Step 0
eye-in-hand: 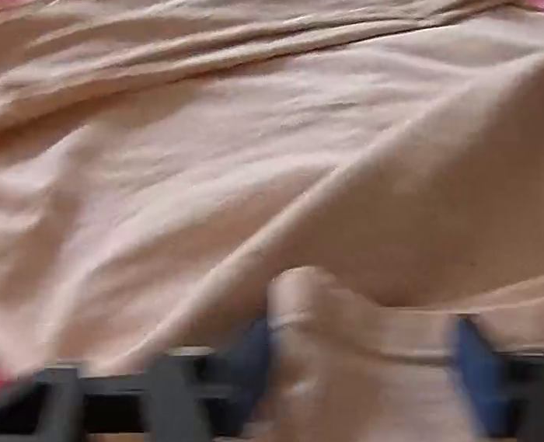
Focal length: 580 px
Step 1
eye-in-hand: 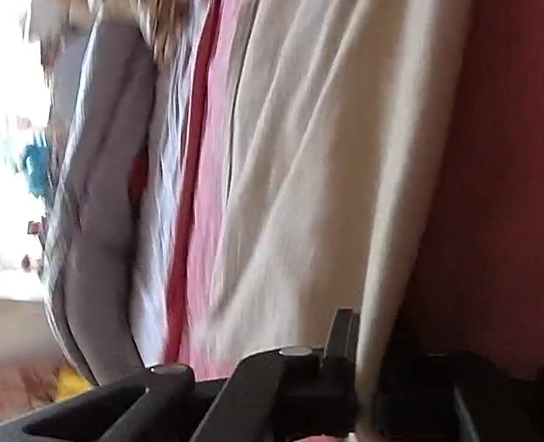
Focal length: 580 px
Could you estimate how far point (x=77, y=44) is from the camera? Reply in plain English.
Depth: 1776 millimetres.
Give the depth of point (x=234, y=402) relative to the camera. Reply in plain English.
Roughly 88 millimetres from the viewpoint.
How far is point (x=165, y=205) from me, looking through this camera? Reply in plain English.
758 millimetres or so.
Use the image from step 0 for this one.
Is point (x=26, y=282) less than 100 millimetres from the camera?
no
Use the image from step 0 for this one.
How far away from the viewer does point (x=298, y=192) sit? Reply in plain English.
About 220 millimetres from the camera.
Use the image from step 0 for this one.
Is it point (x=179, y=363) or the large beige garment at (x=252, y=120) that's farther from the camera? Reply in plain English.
The large beige garment at (x=252, y=120) is more distant.
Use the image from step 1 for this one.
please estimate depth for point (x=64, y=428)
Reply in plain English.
The depth is 81 millimetres.
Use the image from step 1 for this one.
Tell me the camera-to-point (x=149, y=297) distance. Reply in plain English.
Its depth is about 845 millimetres.
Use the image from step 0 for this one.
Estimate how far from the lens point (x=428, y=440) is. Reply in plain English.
Estimated at 145 millimetres.
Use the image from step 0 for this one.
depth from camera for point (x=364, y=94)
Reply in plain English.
268 millimetres or so.
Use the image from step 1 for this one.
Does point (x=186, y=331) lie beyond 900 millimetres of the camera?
no
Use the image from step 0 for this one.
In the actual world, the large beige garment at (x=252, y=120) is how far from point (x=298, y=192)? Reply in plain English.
They're about 55 millimetres apart.
